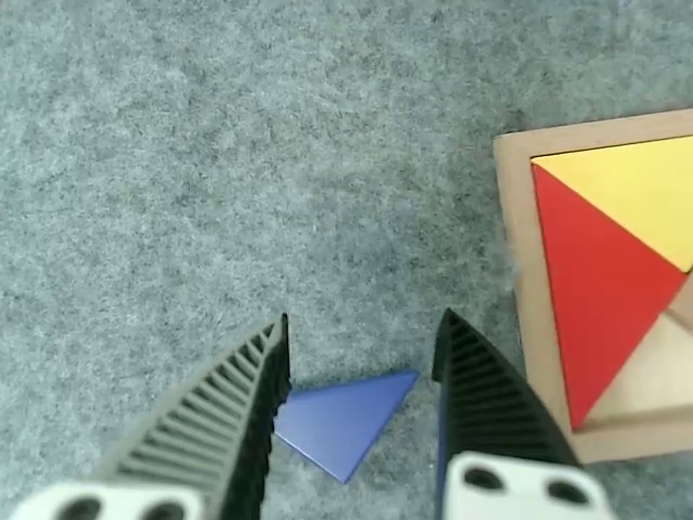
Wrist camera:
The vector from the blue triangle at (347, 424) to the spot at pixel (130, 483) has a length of 113 millimetres.
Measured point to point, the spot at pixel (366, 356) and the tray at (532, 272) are 70 millimetres apart.
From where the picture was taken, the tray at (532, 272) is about 182 millimetres away.
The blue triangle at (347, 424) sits 179 millimetres from the camera.
